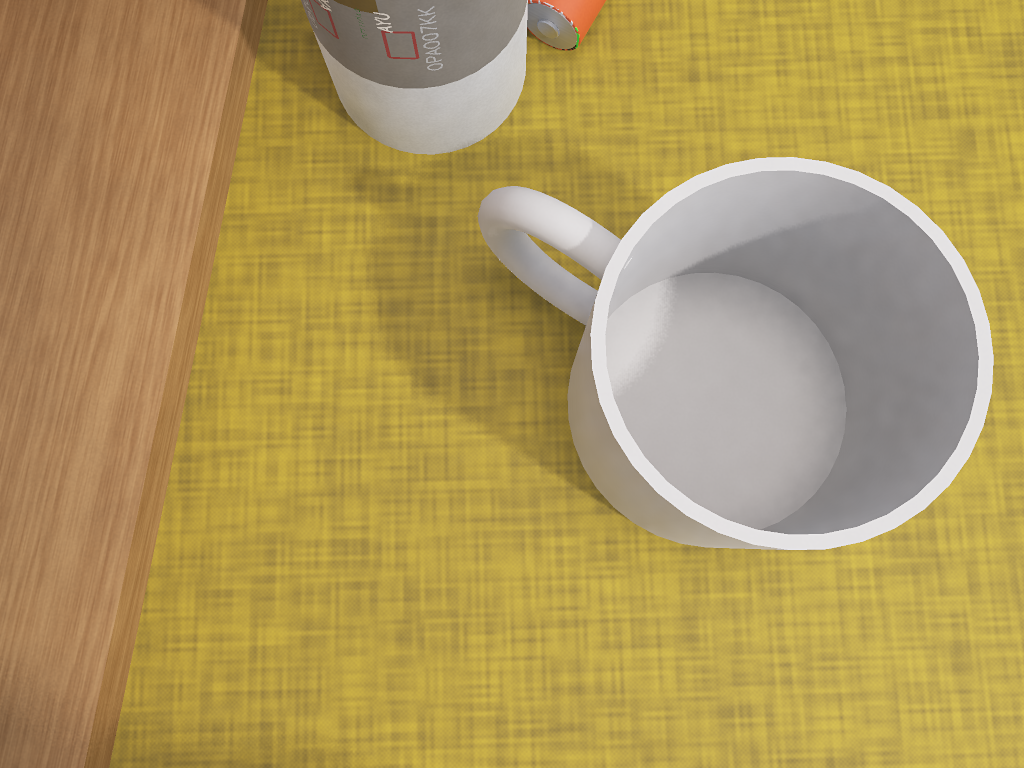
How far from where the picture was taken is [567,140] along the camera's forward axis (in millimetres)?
271

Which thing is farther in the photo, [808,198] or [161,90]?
[161,90]

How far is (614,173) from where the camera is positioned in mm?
269

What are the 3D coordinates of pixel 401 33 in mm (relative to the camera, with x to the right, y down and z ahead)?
(-26, -81, 206)

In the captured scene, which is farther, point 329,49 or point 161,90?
point 161,90

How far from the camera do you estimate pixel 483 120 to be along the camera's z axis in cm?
26.0

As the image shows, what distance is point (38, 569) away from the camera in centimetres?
23.3

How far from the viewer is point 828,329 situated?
0.251 m

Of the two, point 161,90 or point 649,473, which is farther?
point 161,90

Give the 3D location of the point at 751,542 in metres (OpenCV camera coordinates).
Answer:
(0.047, 0.031, 0.174)

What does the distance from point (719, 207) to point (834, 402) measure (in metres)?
0.079

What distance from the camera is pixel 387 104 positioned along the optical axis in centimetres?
24.2

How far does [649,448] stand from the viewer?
25.0 centimetres

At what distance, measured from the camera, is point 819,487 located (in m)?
0.248

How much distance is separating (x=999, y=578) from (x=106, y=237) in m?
0.268

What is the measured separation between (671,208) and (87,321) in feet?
0.533

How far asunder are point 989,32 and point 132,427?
0.283 m
